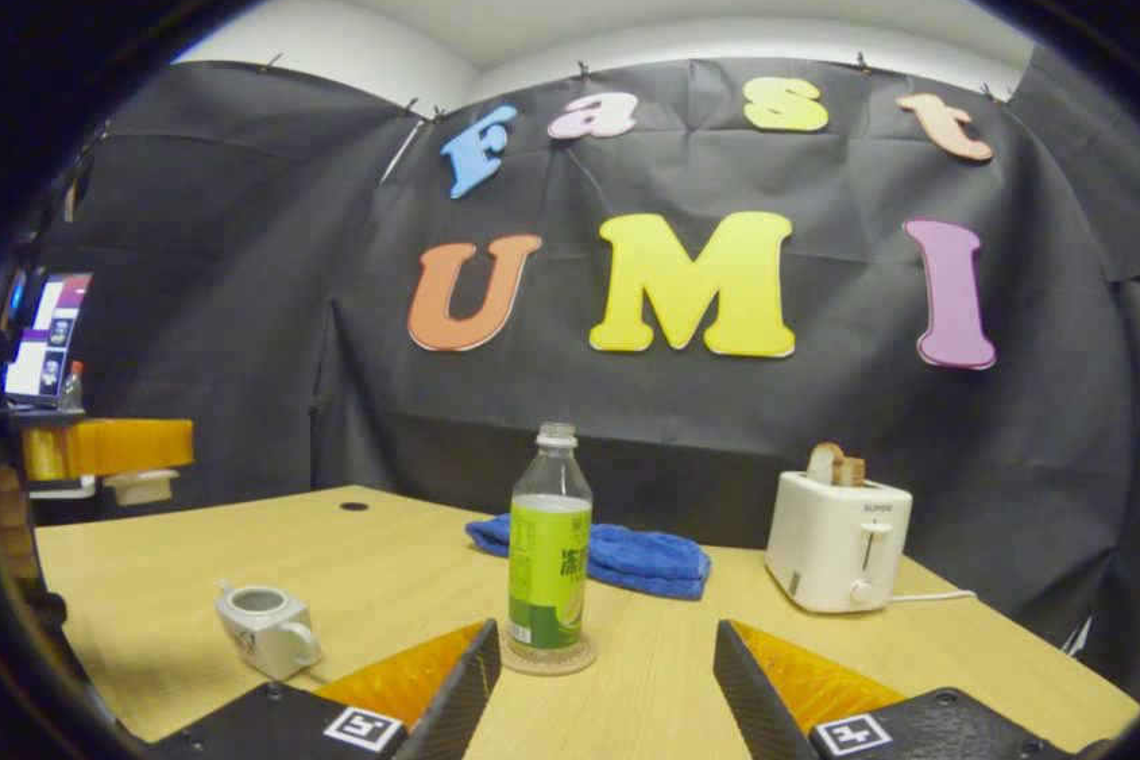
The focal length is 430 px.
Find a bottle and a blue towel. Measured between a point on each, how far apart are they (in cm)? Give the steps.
Bottle: at (549, 496), depth ≈ 30.0 cm
Blue towel: at (650, 563), depth ≈ 51.2 cm
Gap in the image plane ≈ 15.7 cm
Depth gap = 51.2 - 30.0 = 21.2 cm
Distance = √(gap in the image plane² + depth gap²) = √(15.7² + 21.2²) = 26.4 cm
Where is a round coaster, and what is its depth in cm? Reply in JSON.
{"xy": [543, 667], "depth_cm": 29.6}
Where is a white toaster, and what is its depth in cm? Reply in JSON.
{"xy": [837, 532], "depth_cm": 40.5}
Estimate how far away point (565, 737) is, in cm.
21.4
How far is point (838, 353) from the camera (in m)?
0.601
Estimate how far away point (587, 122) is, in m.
0.826
